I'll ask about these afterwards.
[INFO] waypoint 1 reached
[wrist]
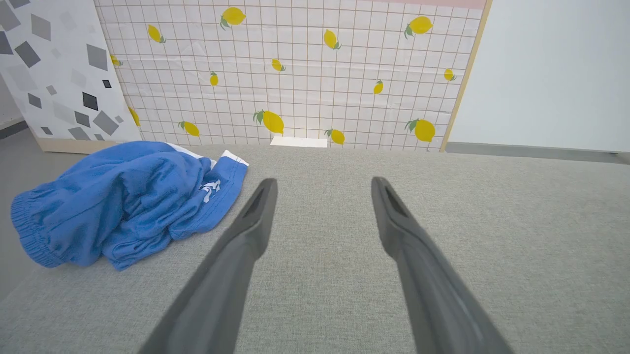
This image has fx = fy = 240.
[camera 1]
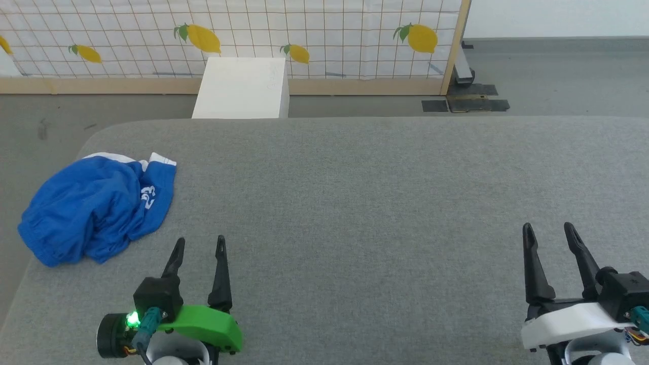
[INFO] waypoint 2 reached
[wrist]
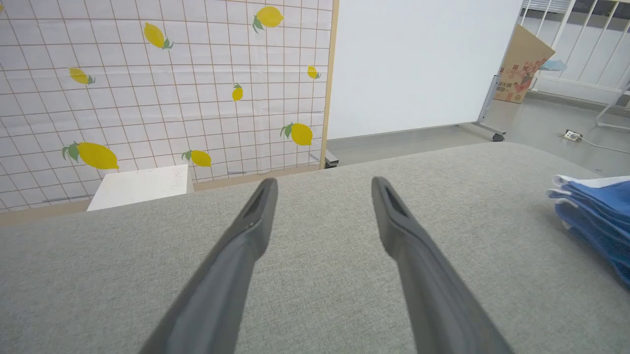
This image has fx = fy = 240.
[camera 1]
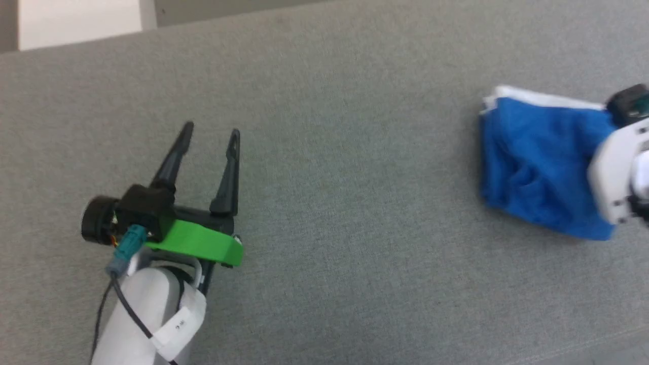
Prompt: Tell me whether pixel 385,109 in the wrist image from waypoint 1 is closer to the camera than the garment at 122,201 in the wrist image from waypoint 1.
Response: no

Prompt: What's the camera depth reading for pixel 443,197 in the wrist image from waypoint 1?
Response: 12.4 inches

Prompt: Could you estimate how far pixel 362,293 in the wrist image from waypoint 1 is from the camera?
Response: 8.0 inches

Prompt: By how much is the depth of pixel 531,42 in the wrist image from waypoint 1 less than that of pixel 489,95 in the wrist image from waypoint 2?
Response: 20.1 inches

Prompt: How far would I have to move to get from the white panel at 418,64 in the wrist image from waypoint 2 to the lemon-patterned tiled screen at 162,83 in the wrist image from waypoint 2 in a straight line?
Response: 41.3 inches

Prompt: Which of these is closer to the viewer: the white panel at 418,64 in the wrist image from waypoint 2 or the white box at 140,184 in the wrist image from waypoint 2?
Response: the white box

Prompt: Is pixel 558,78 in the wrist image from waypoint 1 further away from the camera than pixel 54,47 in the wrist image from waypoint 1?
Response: yes

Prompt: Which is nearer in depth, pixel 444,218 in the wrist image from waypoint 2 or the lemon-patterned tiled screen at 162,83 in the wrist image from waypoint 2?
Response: pixel 444,218 in the wrist image from waypoint 2

